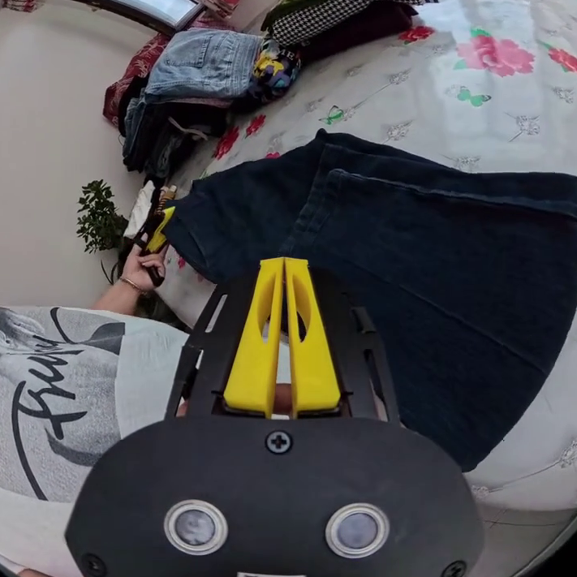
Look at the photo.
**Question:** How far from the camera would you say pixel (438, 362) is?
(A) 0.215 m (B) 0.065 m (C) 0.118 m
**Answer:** A

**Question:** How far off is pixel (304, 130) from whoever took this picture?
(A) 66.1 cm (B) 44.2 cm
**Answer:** B

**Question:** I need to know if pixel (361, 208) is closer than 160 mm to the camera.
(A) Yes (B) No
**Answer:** B

